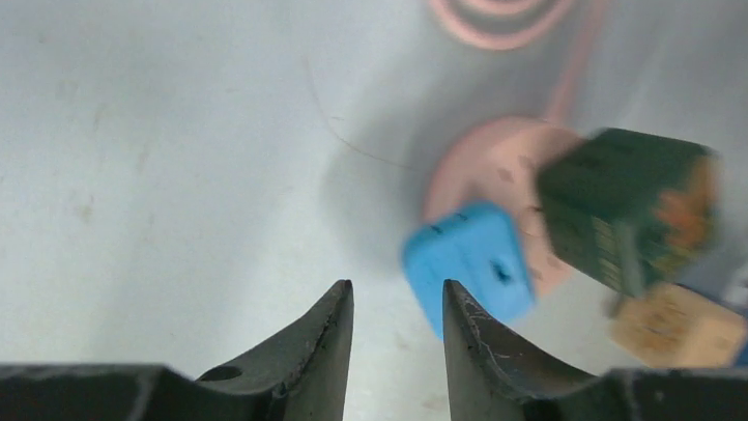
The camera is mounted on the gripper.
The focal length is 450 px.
If the pink round socket were slid sideways to the farther side edge of the photo, which edge would it reach, right or left? left
If the pink round socket were moved halfway toward the green cube at (629, 189), would it then be left of the green cube at (629, 189) in the camera's view? yes
